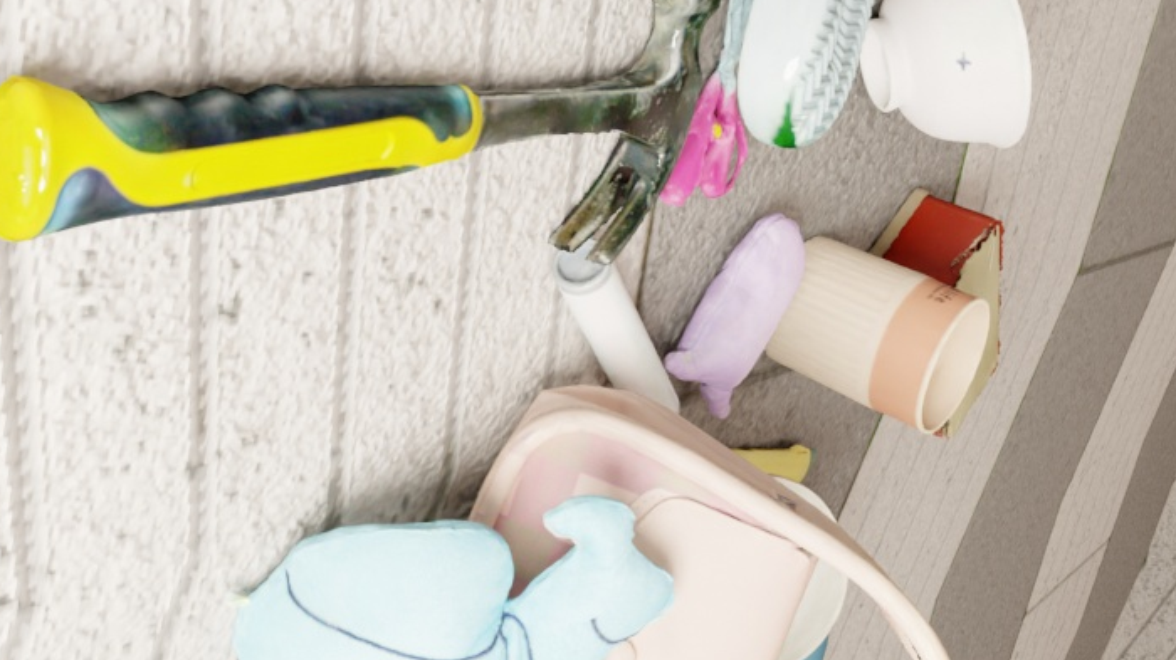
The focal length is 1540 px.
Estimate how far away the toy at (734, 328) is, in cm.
79.7
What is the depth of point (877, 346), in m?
0.850
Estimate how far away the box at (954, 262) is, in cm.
102.9
